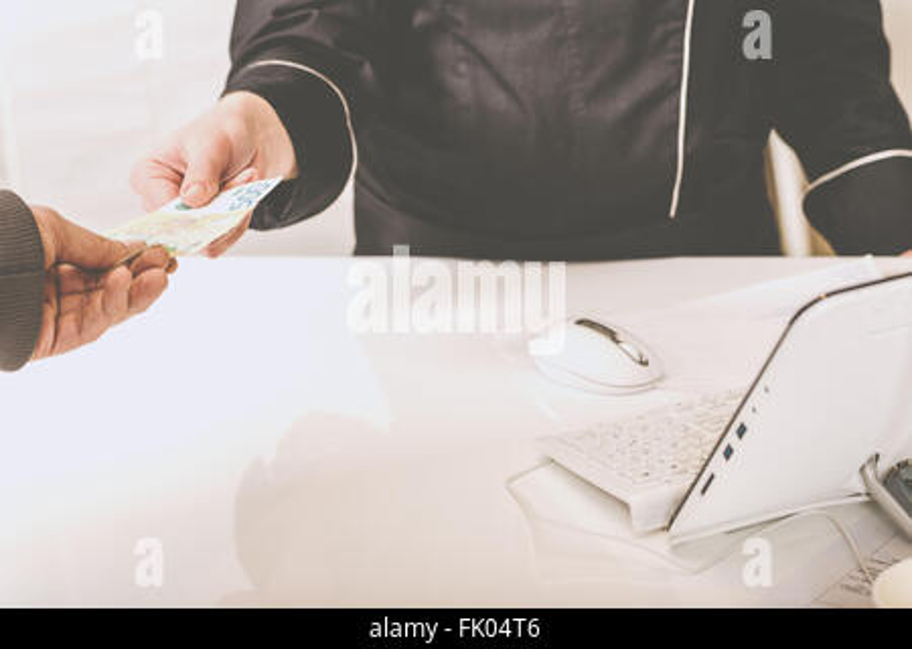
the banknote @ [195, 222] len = 12.0 cm
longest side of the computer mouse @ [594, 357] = 9.1 cm
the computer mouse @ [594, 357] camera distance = 81.2 cm
